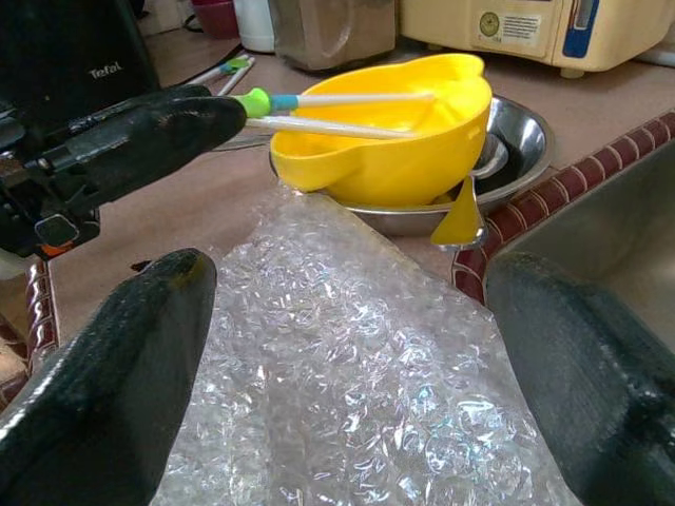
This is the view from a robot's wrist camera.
Query: Along the viewing direction, how far away is the spot at pixel (54, 112)?
Result: approx. 36.7 cm
Query: What distance separates the spot at pixel (480, 395) from the camera?
Result: approx. 10.9 cm
Query: checking depth order, the spot at pixel (515, 411) or the spot at pixel (263, 31) nearer the camera?
Result: the spot at pixel (515, 411)
Query: Tell me the distance between the camera and the spot at pixel (95, 161).
Result: approx. 16.3 cm
